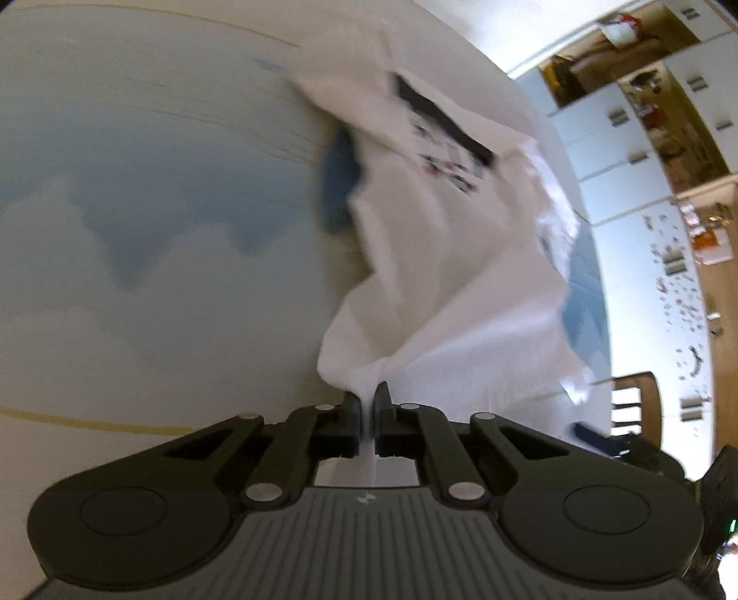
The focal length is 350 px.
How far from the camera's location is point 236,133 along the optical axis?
0.647 feet

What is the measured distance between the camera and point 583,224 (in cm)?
53.0

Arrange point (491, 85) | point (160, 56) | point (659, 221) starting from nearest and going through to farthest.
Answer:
point (160, 56) → point (491, 85) → point (659, 221)

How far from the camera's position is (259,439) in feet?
0.283

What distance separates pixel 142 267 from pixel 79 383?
6.9cm

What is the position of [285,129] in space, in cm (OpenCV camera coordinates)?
(-5.8, -12.5, 22.0)

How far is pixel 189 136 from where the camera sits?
17.8cm

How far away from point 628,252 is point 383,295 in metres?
2.089

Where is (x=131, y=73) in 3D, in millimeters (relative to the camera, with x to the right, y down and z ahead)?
(-163, -160, 156)

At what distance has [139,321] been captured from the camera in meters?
0.147

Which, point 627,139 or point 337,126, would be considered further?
point 627,139

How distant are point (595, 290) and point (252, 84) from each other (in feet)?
1.863

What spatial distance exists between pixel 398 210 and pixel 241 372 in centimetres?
13.0

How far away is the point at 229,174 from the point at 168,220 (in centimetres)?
4.9

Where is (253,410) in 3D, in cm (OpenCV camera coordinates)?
(-6.0, 5.6, 17.2)

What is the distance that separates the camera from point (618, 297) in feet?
5.392

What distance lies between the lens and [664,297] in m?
1.380

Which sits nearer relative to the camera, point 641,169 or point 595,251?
point 595,251

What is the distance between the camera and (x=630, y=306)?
156.6 cm

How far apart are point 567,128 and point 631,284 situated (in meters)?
1.215

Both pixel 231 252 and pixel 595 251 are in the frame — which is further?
pixel 595 251

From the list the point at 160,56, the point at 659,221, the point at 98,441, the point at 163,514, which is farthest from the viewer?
the point at 659,221

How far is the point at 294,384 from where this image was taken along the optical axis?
0.618 feet
